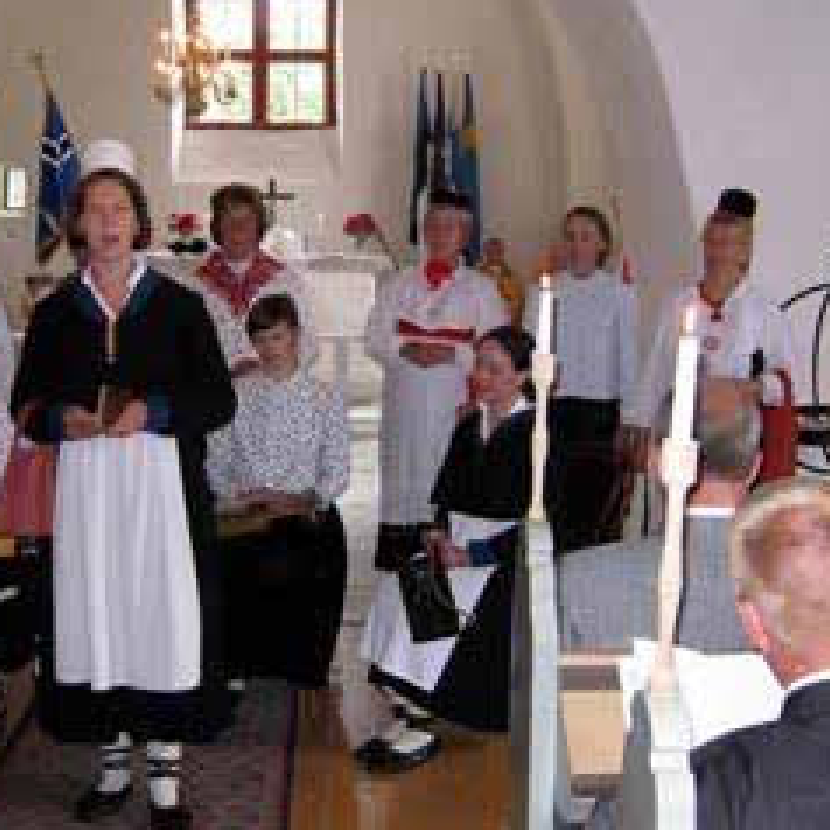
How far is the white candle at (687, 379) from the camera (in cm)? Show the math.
Endpoints: (692, 300), (680, 441)
Actual size: about 19.1 cm
Size in pixels = sqrt((692 - 680)^2 + (441 - 300)^2) = 142 px
Focal length: about 1510 px
Depth = focal length * actual size / size in pixels = 1510 * 19.1 / 142 = 203.1 cm
